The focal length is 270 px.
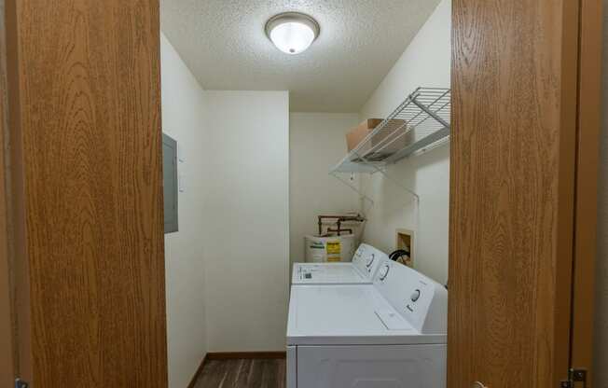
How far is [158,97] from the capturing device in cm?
71

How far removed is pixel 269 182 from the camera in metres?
2.54

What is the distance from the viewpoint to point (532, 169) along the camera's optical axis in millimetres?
503

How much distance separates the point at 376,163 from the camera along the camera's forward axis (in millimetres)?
2184

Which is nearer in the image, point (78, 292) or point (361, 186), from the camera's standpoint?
point (78, 292)

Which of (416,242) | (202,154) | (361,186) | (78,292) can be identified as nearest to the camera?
(78,292)

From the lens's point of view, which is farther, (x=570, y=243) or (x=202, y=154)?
(x=202, y=154)

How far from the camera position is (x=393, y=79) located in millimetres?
2037

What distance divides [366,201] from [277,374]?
1795 mm

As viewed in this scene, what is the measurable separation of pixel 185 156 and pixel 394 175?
5.26ft

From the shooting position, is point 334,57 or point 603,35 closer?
point 603,35

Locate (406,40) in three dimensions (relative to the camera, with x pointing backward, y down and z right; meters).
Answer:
(-1.71, -0.97, 0.64)

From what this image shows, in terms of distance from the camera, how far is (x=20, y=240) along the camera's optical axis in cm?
52

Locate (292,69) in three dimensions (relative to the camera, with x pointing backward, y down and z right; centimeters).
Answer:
(-212, -97, -9)

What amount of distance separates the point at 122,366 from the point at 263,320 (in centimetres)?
204

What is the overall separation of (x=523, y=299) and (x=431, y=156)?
1.13 metres

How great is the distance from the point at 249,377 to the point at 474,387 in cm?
212

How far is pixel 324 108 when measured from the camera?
3021 mm

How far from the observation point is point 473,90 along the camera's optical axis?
2.28ft

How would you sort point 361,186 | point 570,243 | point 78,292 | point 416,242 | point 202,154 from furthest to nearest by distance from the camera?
point 361,186
point 202,154
point 416,242
point 78,292
point 570,243

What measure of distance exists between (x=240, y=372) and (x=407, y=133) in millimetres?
2364

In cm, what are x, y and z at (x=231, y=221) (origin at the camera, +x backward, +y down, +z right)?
(-254, 26, -68)

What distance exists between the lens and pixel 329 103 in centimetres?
288
